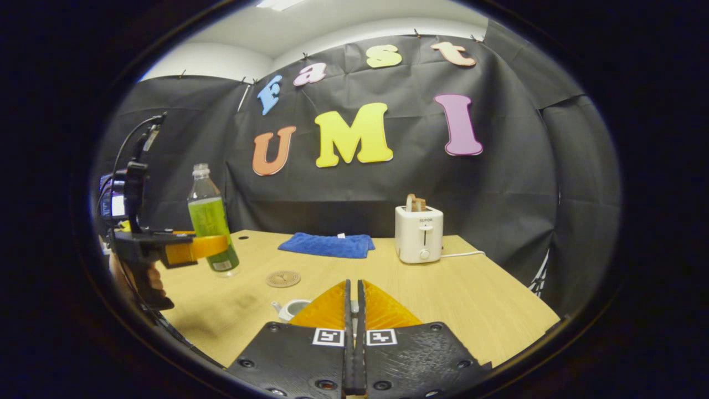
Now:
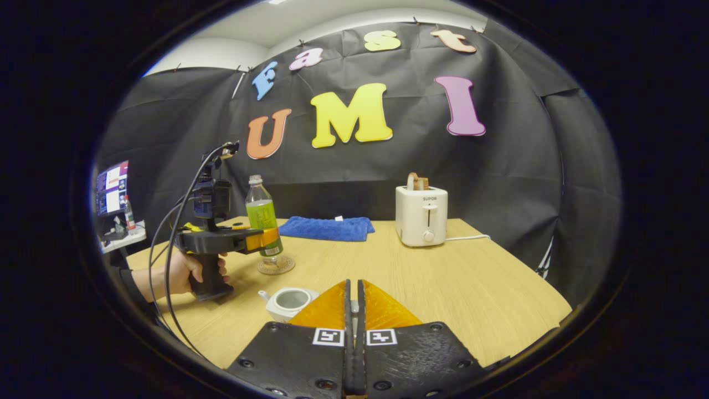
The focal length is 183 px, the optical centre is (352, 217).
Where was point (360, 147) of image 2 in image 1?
[362, 167]
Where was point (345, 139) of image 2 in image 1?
[347, 159]
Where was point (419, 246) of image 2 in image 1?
[415, 263]
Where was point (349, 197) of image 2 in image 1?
[351, 216]
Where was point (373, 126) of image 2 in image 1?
[375, 147]
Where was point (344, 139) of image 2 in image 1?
[347, 160]
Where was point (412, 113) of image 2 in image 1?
[412, 134]
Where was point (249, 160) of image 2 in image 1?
[255, 177]
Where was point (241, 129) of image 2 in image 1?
[247, 144]
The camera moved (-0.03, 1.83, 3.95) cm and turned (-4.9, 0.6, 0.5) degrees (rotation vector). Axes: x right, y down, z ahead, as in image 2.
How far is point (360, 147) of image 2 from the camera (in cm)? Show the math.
Same point in image 1: (362, 167)
Lens distortion: too large to triangulate
Estimated depth ≈ 70.9 cm
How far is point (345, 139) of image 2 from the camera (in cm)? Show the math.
Same point in image 1: (347, 159)
Lens distortion: too large to triangulate
Estimated depth ≈ 72.3 cm
